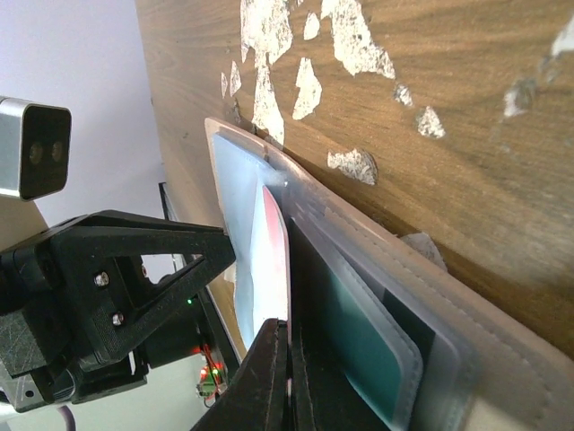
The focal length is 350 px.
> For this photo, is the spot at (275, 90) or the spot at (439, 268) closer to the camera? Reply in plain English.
Going with the spot at (439, 268).
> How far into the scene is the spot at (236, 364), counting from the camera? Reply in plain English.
I'd estimate 27.8 cm.
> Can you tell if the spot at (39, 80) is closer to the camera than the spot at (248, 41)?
no
